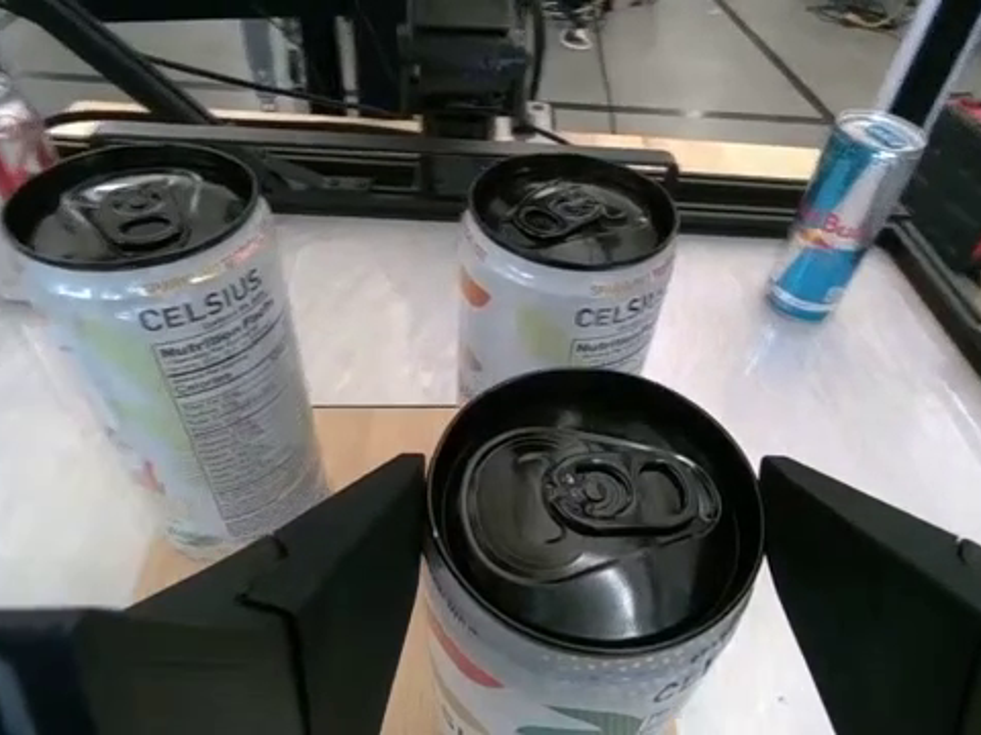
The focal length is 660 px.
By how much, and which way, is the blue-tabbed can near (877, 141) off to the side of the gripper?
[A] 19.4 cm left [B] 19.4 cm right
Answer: B
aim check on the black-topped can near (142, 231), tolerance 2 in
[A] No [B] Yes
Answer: A
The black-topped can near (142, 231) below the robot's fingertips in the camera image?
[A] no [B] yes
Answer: A
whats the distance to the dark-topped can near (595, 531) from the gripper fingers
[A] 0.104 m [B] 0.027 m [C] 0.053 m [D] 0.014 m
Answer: D
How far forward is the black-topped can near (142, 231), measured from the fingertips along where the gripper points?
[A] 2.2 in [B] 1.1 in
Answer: A
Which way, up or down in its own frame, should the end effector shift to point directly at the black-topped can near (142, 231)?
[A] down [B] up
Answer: B
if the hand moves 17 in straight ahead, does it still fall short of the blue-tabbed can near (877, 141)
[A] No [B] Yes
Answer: A
